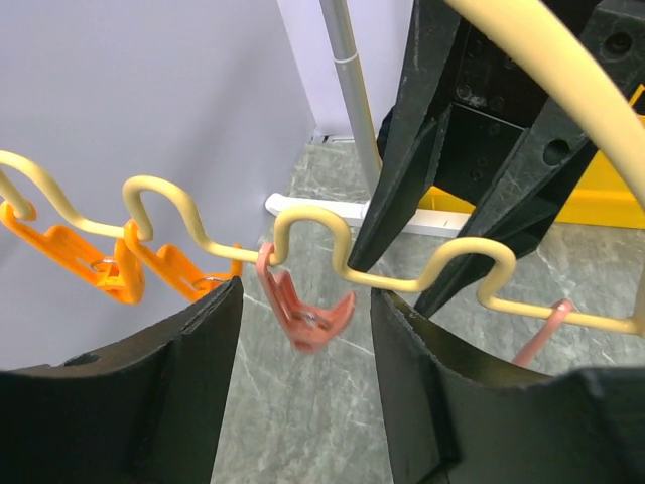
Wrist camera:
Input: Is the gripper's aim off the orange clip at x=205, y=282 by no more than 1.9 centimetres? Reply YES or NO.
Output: NO
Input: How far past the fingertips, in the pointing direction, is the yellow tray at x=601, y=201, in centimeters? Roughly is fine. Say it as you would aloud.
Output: Twenty-four centimetres
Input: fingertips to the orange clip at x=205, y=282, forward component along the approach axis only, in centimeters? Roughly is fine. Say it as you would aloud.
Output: One centimetre
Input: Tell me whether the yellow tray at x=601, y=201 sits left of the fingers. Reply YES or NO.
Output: NO
